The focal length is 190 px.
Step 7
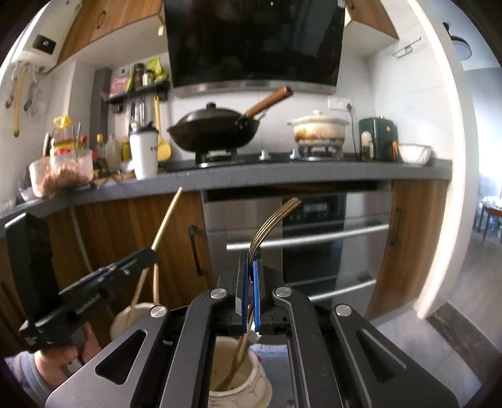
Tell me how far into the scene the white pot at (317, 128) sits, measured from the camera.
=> 662 millimetres
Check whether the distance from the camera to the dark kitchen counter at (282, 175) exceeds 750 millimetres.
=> no
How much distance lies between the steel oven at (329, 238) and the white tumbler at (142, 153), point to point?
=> 542 millimetres
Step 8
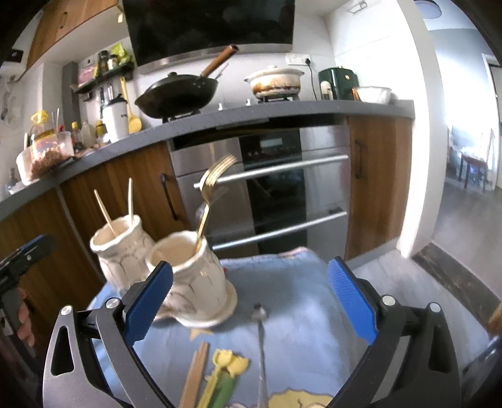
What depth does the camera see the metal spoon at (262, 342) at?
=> 198 millimetres
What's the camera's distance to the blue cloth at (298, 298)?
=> 251 millimetres
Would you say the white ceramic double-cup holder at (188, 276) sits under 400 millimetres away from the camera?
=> yes
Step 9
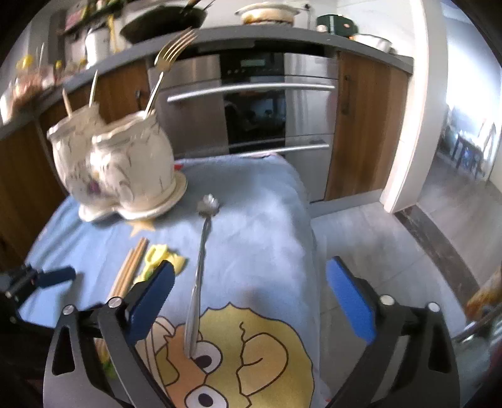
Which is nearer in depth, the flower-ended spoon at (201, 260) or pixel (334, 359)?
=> the flower-ended spoon at (201, 260)
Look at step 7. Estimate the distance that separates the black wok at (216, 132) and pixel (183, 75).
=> 514 millimetres
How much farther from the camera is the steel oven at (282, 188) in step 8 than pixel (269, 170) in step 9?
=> 341 millimetres
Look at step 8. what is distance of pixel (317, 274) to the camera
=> 286 millimetres
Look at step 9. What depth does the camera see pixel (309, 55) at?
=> 438 millimetres
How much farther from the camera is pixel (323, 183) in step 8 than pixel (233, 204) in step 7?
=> 149 millimetres
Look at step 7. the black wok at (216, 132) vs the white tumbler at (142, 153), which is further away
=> the black wok
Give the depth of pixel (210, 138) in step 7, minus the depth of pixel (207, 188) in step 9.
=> 369 millimetres
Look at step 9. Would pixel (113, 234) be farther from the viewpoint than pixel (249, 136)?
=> no
